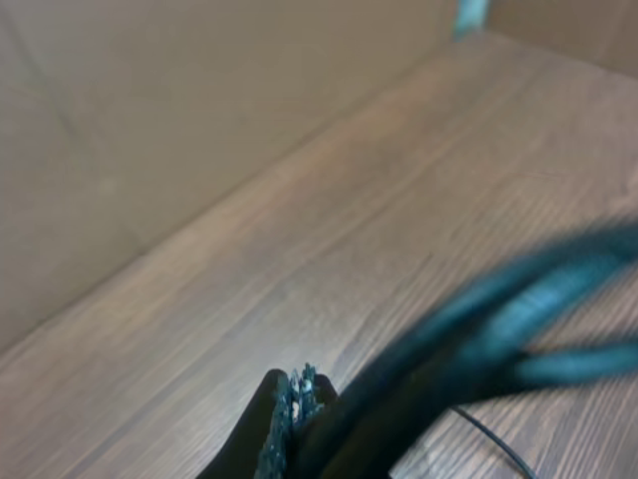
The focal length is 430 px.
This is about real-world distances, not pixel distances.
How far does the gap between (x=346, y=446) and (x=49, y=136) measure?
419mm

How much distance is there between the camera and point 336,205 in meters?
0.562

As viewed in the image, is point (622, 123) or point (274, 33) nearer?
point (274, 33)

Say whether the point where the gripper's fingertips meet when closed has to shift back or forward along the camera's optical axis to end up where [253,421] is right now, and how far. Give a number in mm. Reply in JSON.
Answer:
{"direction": "back", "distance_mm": 25}

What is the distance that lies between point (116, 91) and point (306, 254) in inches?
10.37

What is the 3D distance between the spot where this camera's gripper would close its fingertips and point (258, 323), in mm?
374

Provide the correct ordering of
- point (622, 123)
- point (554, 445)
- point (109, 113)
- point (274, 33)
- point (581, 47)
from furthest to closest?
point (581, 47)
point (622, 123)
point (274, 33)
point (109, 113)
point (554, 445)

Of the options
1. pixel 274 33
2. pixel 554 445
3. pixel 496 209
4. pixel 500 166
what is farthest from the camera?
pixel 500 166

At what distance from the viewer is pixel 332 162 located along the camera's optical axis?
612 millimetres

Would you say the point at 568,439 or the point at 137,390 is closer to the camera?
the point at 568,439

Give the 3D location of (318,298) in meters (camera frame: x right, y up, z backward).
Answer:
(-0.002, -0.065, -0.477)

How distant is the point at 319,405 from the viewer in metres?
0.076

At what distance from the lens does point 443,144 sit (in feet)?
2.059

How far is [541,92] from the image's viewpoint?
0.694m

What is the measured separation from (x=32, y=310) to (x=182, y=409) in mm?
208

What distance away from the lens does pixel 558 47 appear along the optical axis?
75.4cm

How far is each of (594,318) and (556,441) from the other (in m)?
0.140

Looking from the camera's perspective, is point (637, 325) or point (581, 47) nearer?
point (637, 325)

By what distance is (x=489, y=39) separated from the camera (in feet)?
2.643

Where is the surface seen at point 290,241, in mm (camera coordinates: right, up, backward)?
(-36, -2, -529)

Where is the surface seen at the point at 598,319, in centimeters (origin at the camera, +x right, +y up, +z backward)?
(28.4, -8.2, -44.8)

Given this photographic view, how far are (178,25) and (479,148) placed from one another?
1.390 ft

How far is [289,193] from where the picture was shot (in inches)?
22.83

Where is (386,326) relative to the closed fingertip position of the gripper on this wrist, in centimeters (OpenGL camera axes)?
(7.4, -5.7, -35.8)

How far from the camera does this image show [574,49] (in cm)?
73.9

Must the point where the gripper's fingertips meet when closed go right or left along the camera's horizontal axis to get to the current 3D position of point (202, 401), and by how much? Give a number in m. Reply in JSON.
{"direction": "left", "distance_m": 0.108}

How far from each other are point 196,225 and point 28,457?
0.971 ft
